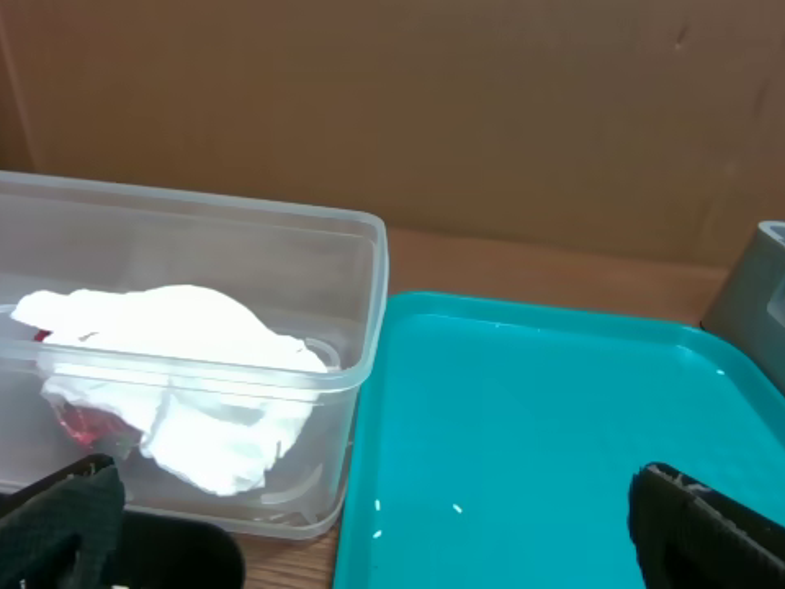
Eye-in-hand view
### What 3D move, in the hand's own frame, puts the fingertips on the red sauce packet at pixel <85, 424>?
Measured from the fingertips in the gripper's frame, the red sauce packet at pixel <85, 424> lies 14.0 centimeters left, 9.4 centimeters down and 12.8 centimeters forward.

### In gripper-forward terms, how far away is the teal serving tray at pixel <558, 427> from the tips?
It's 20.6 centimeters.

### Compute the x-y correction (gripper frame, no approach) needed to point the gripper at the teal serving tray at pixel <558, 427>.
The gripper should go 11.8 centimeters right and 16.0 centimeters down.

